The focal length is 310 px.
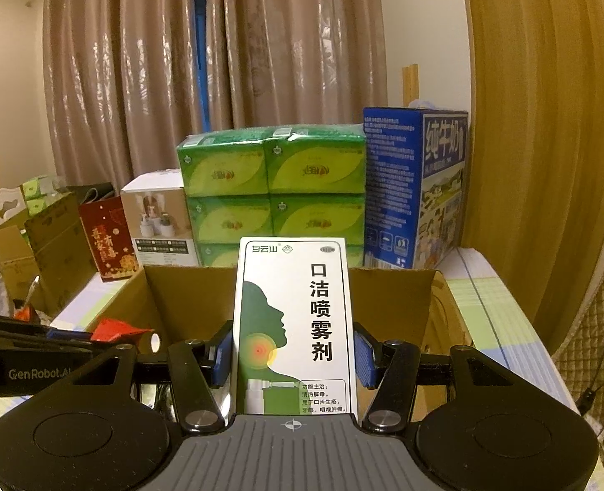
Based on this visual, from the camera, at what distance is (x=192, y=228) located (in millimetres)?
478

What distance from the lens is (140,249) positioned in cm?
51.0

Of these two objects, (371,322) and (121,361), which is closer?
(121,361)

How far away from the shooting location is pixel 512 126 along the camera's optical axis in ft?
1.575

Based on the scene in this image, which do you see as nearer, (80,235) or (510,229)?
(510,229)

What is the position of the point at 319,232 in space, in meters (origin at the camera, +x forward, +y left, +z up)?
(0.457, -0.026, 0.019)

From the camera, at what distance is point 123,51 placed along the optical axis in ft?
3.679

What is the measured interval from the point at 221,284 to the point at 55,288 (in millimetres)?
1031

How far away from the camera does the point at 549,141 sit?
0.479 m

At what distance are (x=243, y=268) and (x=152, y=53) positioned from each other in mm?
1537

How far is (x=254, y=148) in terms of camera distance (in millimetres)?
404

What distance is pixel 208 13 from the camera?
105.6 centimetres

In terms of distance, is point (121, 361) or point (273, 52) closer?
point (121, 361)

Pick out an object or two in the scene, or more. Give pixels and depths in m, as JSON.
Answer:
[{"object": "upright green-and-white spray carton", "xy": [293, 327], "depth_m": 0.126}]

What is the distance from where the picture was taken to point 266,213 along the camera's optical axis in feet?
1.486

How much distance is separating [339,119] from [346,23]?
44.4 cm

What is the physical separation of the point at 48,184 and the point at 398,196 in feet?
4.589

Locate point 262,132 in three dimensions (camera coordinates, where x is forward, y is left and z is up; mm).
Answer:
(416, 55, 157)
